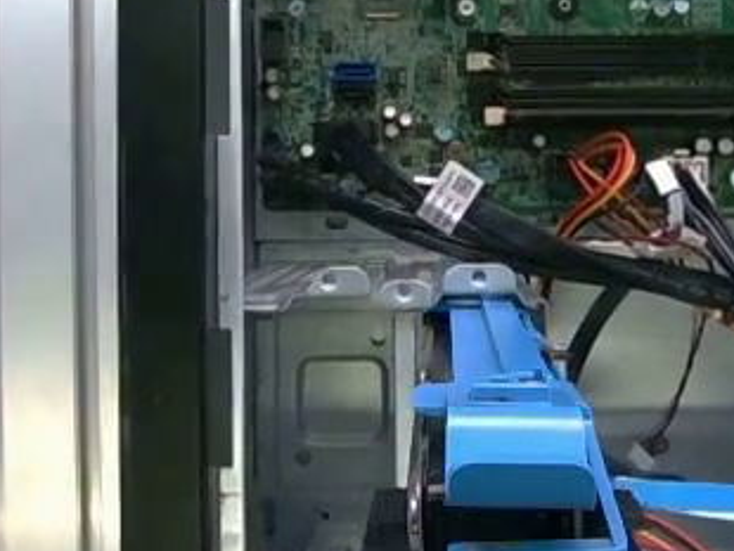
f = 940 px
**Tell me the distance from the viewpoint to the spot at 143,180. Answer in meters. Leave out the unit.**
0.213

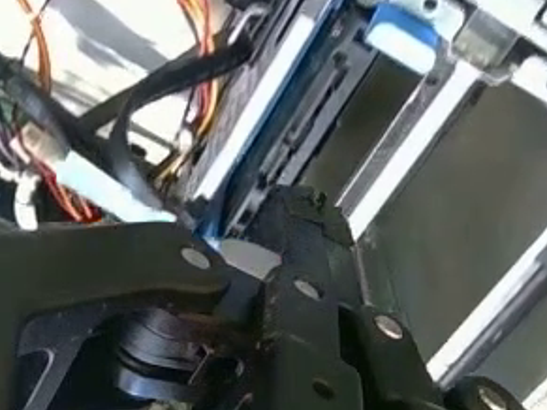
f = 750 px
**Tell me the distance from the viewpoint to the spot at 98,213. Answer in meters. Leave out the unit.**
0.298

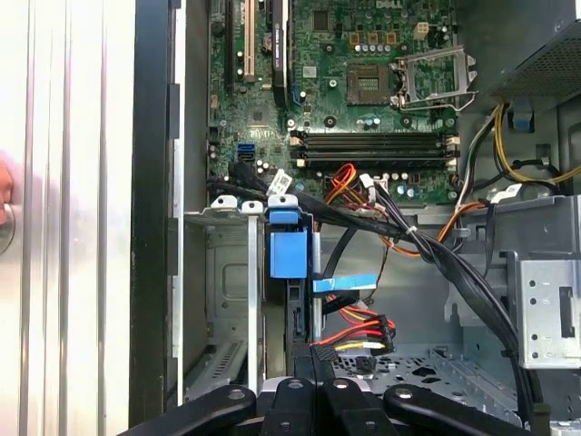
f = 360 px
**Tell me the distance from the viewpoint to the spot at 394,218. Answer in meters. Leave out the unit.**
0.295

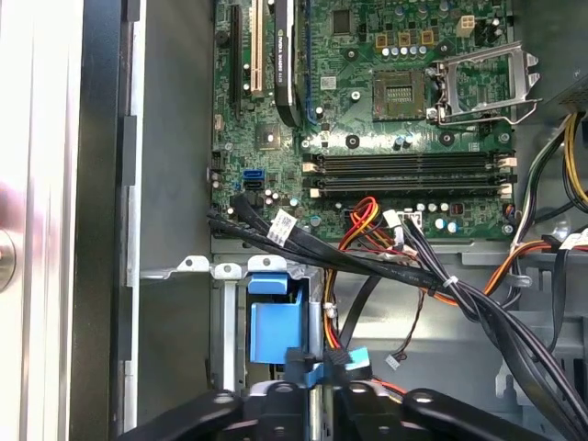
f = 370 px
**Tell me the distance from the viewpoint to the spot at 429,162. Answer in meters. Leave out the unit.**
0.284

